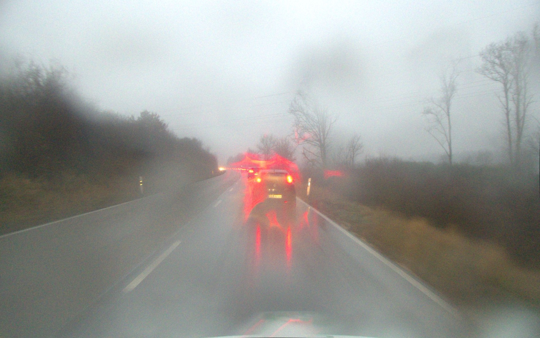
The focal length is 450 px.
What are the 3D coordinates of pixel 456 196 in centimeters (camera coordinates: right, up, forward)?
(610, -96, 1526)

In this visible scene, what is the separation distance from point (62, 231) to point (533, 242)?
37.6ft

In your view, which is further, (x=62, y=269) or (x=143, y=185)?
(x=143, y=185)

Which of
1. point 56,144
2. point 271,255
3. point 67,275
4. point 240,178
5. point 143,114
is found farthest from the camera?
point 143,114

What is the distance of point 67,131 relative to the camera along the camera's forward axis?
2501 cm

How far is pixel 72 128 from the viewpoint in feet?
84.6

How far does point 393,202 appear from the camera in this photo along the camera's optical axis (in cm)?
2000

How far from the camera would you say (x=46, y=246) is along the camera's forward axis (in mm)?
8759

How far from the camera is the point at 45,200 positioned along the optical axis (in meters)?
18.0

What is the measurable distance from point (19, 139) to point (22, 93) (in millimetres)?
3097

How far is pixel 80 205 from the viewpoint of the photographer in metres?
16.8

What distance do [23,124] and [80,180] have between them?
452cm

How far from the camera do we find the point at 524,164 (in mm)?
11803

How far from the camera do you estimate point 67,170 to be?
24083 mm

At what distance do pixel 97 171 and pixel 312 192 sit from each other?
1419cm

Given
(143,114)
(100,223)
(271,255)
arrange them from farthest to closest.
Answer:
(143,114)
(271,255)
(100,223)

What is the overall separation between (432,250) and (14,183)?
52.2 ft

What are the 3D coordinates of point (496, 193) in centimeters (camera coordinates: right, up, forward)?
(716, -84, 1465)

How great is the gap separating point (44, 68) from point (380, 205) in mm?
18896

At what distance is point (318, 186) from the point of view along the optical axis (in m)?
25.2

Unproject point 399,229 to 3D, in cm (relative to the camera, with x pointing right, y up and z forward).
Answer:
(293, -142, 1067)

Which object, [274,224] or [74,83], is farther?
[74,83]

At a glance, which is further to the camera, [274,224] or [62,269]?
[274,224]
